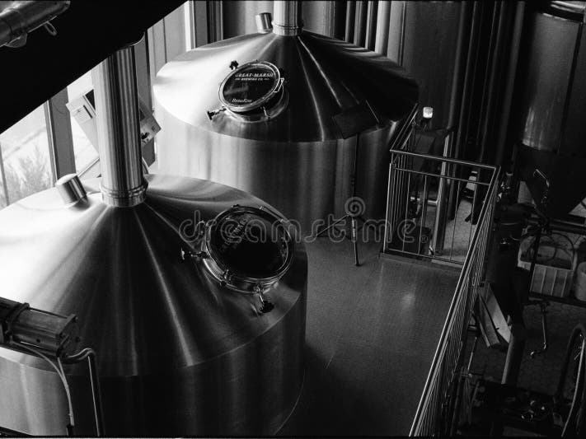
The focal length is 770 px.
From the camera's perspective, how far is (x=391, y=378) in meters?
5.05

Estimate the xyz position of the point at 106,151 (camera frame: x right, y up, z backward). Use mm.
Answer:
(-966, 351, -3998)

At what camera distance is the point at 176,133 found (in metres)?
6.38

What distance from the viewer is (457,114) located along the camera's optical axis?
30.7ft

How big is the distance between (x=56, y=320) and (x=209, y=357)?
1153 mm

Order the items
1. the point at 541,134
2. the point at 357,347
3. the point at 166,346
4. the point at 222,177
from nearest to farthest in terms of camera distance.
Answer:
the point at 166,346
the point at 357,347
the point at 222,177
the point at 541,134

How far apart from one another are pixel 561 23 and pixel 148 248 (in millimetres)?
5832

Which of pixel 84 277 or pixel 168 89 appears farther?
pixel 168 89

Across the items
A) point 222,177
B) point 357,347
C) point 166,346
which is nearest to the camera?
point 166,346

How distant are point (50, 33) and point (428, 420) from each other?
2591mm

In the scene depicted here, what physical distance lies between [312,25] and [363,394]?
589 centimetres

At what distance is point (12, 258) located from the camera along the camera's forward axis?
13.2ft

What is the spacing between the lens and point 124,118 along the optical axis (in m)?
3.96

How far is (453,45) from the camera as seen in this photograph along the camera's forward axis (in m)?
9.03

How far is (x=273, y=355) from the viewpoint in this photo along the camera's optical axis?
4.17 m

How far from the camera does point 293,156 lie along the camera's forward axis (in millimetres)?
6063

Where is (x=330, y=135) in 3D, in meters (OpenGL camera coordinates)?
(0.29, 0.67, -6.10)

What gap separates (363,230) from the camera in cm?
663

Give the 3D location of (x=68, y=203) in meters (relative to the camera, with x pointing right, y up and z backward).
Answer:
(-1.25, 0.09, -4.28)

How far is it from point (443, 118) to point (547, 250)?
2048mm

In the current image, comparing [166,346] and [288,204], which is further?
[288,204]

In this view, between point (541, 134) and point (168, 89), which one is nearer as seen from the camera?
point (168, 89)

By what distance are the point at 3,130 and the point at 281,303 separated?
87.9 inches
